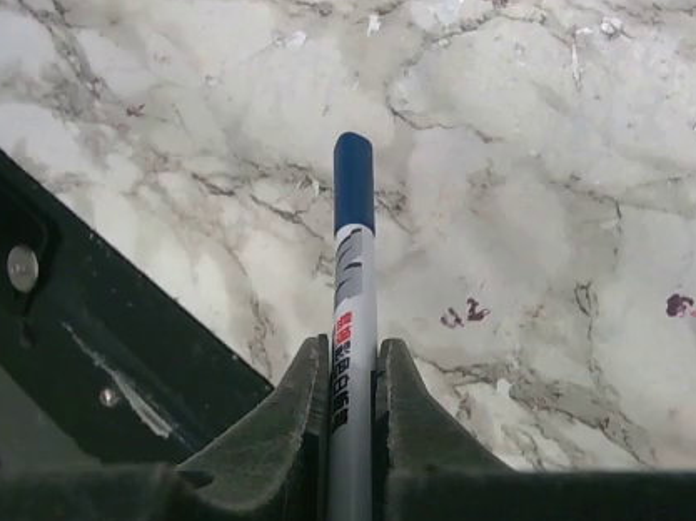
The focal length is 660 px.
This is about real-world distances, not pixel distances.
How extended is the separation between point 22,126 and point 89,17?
8.7 centimetres

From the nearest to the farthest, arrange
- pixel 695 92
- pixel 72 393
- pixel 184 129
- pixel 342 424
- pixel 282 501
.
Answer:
1. pixel 282 501
2. pixel 342 424
3. pixel 695 92
4. pixel 184 129
5. pixel 72 393

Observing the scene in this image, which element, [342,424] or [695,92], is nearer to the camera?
[342,424]

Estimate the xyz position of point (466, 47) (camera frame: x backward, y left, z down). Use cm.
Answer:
(-26.5, -4.9, -8.7)

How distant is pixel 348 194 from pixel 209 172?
0.180 meters

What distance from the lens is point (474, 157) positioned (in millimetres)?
267

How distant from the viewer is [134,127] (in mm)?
370

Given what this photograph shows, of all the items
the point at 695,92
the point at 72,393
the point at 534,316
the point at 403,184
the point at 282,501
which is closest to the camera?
the point at 282,501

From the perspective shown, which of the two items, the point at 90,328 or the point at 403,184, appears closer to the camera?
the point at 403,184

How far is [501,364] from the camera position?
267mm

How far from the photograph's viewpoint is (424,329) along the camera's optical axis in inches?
11.19

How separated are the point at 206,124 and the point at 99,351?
0.155 m

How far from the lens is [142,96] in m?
0.364

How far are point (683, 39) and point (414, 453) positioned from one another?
0.670ft

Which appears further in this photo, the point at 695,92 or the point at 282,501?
the point at 695,92

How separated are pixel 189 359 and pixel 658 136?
0.842 ft

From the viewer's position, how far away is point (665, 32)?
22.6 centimetres

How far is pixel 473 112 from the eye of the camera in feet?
0.871

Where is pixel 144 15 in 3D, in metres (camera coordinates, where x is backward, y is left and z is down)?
(-0.359, 0.109, -0.131)

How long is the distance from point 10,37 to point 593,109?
362 mm

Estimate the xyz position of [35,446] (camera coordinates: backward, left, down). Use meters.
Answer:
(-0.435, 0.203, 0.122)

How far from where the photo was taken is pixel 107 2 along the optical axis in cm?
37.3

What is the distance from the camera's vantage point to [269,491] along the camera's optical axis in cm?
6.9
